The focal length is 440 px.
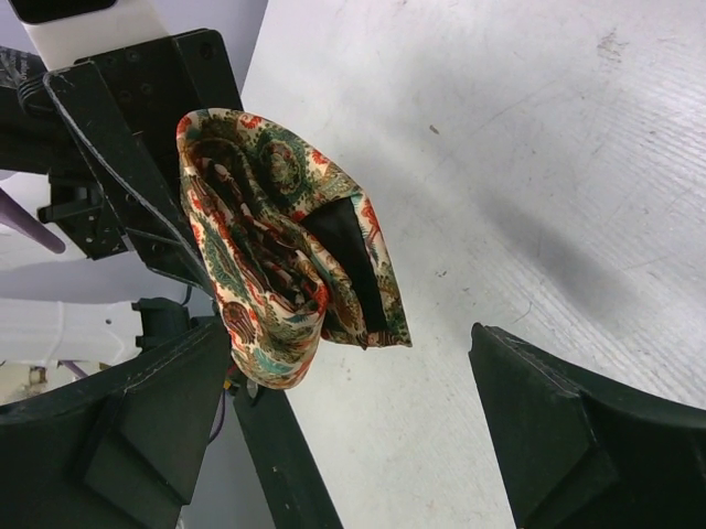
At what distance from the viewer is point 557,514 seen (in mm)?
86

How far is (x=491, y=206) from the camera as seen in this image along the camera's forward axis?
294 mm

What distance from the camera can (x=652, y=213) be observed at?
0.22m

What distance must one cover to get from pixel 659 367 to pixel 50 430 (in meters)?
0.25

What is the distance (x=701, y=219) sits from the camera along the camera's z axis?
201 mm

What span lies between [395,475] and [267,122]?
0.31m

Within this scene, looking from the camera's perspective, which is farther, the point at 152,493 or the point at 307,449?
the point at 307,449

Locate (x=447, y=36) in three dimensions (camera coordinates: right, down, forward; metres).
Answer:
(0.074, -0.173, 0.330)

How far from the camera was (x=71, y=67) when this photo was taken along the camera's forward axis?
17.7cm

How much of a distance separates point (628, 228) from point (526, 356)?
0.531 feet

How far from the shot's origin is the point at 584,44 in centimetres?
24.6

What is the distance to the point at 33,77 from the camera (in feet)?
0.77

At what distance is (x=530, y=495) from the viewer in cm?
10.0

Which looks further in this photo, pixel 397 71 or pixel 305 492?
pixel 305 492

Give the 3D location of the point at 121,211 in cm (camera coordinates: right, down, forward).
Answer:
(-11.2, -2.5, 21.1)

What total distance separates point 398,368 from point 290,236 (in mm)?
236

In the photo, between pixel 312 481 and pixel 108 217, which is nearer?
pixel 108 217

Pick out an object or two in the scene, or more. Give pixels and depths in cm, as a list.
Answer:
- patterned scarf (287, 260): 15.4 cm
